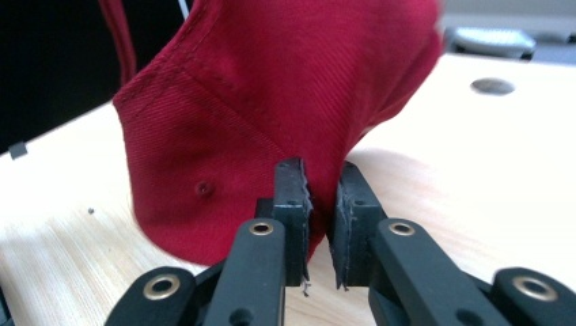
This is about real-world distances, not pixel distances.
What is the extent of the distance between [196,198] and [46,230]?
10.99 inches

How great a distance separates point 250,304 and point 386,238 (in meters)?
0.034

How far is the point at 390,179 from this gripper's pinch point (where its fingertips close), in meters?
0.192

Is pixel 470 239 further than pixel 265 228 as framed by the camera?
Yes

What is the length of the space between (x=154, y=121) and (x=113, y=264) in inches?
8.44

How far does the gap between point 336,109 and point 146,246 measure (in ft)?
0.813

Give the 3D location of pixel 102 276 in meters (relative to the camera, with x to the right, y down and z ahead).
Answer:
(-0.157, 0.097, 0.249)

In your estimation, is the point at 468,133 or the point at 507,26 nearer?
the point at 468,133

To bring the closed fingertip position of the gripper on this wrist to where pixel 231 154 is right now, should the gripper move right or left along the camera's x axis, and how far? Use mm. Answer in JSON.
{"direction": "left", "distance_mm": 32}

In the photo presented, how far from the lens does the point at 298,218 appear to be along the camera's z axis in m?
0.078

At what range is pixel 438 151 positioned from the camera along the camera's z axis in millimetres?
300

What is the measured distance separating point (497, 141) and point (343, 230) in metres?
0.296

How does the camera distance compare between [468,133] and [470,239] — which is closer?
[470,239]

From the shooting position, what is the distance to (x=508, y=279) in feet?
0.184

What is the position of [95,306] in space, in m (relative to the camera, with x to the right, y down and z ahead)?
(-0.149, 0.112, 0.228)

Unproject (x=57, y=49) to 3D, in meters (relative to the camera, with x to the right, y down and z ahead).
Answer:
(-0.706, -0.348, 0.901)

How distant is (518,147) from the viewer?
0.286 metres

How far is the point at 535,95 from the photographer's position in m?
0.347

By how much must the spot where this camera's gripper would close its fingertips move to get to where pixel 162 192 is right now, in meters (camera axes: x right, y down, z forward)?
(-0.062, 0.006, 0.013)

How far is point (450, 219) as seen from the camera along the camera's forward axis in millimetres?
238

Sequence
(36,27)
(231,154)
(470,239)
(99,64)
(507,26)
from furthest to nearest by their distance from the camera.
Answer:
1. (507,26)
2. (99,64)
3. (36,27)
4. (470,239)
5. (231,154)

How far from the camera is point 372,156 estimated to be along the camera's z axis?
310 millimetres

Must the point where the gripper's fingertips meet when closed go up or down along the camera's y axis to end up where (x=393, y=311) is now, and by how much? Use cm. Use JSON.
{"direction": "down", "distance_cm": 2.7}

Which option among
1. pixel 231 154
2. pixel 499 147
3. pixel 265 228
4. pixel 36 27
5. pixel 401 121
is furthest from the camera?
pixel 36 27

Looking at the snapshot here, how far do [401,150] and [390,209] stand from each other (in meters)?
0.084

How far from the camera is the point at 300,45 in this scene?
88 millimetres

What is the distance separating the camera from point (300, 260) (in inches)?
3.15
